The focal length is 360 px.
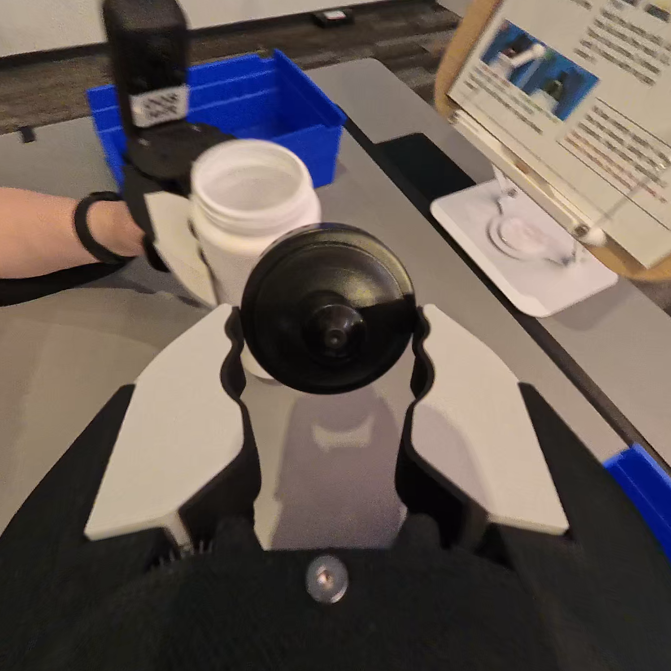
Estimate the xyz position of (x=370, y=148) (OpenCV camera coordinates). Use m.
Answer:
(0.056, -0.314, 0.596)

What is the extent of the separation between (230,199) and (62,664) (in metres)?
0.200

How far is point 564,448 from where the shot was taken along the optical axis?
0.075 metres

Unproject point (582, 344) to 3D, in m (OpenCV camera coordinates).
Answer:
(0.287, 0.009, 0.426)

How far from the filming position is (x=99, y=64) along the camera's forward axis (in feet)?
6.899

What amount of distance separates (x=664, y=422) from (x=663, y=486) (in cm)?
17.2

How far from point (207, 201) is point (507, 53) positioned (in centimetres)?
36.8

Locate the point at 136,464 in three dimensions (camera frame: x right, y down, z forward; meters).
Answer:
(-0.039, 0.025, 0.071)

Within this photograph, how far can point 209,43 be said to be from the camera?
7.555 ft

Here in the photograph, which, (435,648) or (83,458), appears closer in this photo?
(435,648)

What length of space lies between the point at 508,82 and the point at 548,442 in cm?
41.7

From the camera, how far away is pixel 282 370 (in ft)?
0.445

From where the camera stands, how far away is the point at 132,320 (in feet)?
1.362

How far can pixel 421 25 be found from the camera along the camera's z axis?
8.546 ft

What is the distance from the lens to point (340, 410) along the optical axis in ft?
1.226

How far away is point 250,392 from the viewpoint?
0.378 meters

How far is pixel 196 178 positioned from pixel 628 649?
0.211 m

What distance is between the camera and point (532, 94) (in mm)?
345

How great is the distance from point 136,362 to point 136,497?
1.217 feet
